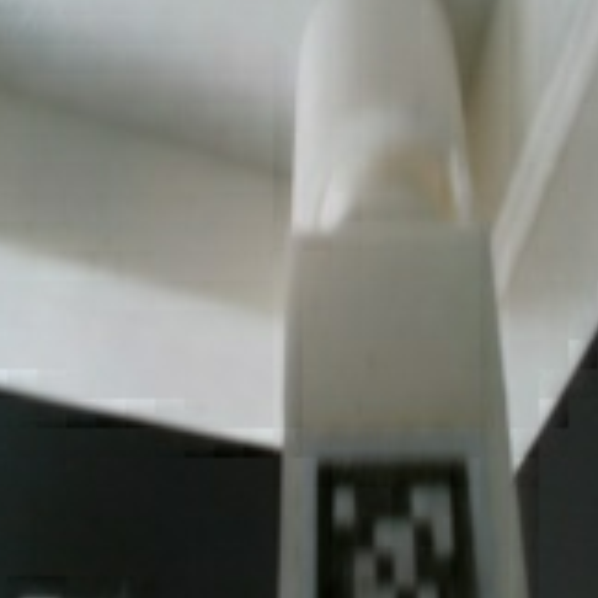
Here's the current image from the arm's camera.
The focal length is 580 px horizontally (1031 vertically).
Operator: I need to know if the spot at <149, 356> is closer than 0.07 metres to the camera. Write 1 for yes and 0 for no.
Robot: 0
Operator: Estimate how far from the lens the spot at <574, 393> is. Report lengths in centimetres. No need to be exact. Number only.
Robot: 17
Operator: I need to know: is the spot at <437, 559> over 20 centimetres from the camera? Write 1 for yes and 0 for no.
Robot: 0
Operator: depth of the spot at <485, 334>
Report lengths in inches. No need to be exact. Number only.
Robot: 3
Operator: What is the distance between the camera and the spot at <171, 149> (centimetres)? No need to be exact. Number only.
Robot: 13
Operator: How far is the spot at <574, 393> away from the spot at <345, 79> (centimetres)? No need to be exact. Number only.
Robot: 11
